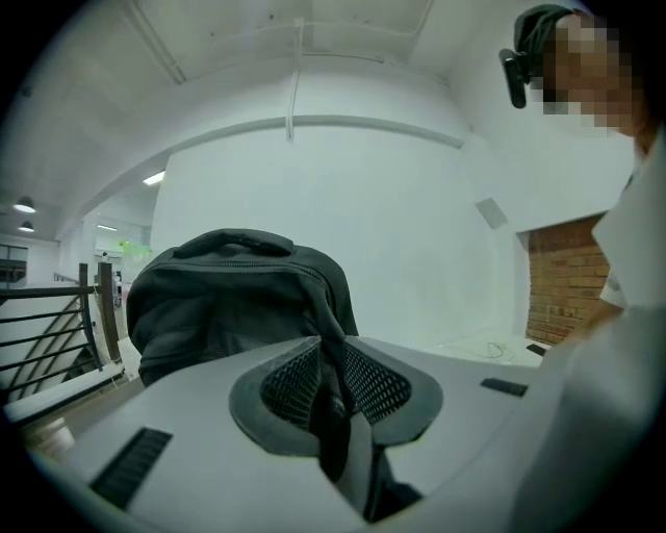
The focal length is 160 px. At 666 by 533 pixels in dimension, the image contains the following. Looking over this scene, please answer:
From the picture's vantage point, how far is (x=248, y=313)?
0.464 ft

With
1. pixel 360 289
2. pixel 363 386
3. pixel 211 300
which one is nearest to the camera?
pixel 363 386

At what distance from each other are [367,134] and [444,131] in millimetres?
603

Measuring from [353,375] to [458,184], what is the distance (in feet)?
4.094

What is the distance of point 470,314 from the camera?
782mm

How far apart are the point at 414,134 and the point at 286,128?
84.3 cm

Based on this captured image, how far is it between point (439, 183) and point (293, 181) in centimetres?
87.8

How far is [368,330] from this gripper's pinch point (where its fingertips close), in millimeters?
730

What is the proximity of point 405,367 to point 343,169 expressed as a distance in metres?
0.911

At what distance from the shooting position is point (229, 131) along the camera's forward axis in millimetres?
748

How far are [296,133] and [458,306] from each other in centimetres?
143.6

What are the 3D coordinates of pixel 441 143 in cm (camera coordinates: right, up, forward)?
(78.6, 85.3, 83.8)

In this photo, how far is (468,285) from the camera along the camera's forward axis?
0.790m

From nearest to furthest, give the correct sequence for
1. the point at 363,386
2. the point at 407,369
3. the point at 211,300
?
1. the point at 407,369
2. the point at 363,386
3. the point at 211,300

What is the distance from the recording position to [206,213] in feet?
2.408

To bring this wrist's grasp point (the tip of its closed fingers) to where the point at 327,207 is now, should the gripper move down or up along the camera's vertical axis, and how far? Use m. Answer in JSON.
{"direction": "up", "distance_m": 0.323}

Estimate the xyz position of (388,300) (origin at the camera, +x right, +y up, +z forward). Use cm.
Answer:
(28.5, -20.2, 76.4)

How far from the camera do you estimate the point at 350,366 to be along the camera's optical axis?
0.095 m

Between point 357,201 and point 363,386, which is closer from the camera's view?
point 363,386

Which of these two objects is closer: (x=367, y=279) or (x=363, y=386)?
(x=363, y=386)

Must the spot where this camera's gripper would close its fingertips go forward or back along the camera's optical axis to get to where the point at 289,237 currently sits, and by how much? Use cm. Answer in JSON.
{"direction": "forward", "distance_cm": 64.3}

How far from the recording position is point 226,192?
74.6cm

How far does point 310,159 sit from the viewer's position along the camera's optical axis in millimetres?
780

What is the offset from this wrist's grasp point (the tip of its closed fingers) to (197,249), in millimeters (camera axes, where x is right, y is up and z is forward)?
(-156, 66, 29)

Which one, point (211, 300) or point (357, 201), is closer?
point (211, 300)

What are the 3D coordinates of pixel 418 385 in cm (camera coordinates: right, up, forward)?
(3.5, -5.0, 4.9)

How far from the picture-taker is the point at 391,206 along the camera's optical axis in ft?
2.590
